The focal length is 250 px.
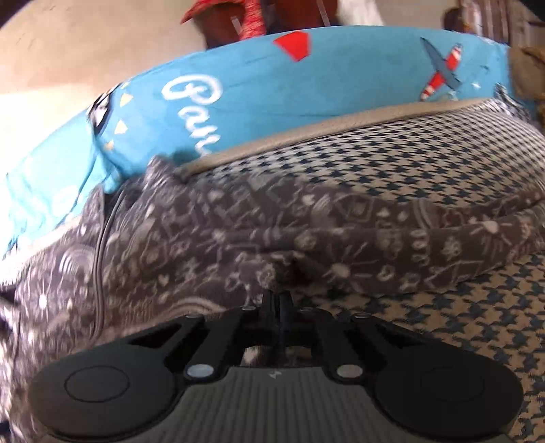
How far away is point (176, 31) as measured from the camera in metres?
0.970

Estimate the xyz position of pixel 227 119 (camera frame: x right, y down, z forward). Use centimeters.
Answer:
(-7.0, -17.4, 34.5)

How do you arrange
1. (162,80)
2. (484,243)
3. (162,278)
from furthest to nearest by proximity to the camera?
(162,80) > (162,278) > (484,243)

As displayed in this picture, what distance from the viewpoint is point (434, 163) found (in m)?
0.254

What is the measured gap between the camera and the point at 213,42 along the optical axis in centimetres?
104.8

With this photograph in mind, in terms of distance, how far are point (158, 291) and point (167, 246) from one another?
42 millimetres

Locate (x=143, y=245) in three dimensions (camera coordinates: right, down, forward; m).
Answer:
(-0.124, 0.009, 0.219)

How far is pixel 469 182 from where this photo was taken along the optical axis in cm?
22.2

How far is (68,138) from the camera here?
30.3 cm

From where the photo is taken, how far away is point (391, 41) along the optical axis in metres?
0.315

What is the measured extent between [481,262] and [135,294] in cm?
29.9

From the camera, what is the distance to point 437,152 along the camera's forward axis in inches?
10.51

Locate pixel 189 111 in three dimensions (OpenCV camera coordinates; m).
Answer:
(-0.125, -0.186, 0.330)

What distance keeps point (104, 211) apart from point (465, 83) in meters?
0.691

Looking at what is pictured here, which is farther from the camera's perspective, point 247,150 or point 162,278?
point 247,150

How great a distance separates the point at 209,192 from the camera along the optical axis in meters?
0.218

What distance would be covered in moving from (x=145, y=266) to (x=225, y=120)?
0.802ft

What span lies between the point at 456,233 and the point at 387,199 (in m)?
0.096

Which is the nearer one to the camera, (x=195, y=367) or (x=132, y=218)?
(x=195, y=367)

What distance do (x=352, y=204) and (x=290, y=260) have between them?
3.41 inches

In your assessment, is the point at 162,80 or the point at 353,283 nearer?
the point at 353,283

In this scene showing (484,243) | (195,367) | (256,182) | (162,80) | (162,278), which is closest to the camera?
(195,367)

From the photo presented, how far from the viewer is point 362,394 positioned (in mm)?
47
